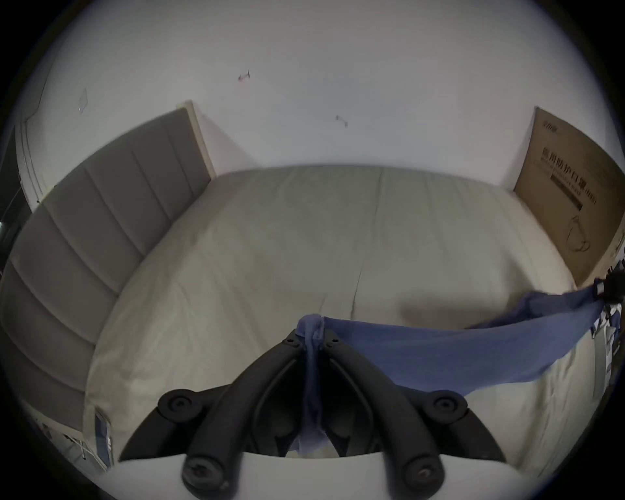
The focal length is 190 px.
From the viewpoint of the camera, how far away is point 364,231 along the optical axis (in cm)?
36.3

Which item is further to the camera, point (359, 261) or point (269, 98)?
point (269, 98)

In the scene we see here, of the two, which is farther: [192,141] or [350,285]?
[192,141]

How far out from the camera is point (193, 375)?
0.193 metres

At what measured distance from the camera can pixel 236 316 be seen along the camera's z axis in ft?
0.851

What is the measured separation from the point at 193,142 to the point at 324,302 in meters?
0.796

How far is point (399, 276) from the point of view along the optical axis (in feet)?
0.934

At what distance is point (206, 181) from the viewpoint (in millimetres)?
697

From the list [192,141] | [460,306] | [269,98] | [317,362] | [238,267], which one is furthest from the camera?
[192,141]

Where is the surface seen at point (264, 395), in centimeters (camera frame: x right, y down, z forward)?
(-1.7, 5.1, 5.1)

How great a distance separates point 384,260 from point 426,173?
0.462 meters

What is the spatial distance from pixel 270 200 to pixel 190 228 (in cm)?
24.0

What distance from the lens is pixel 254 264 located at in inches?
12.95

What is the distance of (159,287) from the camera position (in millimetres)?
306

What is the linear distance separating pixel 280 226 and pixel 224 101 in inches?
23.76

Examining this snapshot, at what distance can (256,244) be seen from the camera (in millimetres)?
364

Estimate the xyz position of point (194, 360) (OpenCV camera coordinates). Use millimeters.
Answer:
(-179, 166, 210)

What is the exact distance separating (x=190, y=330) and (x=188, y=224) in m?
0.333

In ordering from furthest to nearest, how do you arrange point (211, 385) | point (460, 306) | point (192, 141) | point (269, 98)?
point (192, 141) → point (269, 98) → point (460, 306) → point (211, 385)

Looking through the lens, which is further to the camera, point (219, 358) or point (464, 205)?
point (464, 205)

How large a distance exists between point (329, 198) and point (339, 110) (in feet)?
1.211

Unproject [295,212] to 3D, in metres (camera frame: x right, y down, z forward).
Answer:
(-0.041, -0.089, 0.425)

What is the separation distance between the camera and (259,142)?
647 millimetres
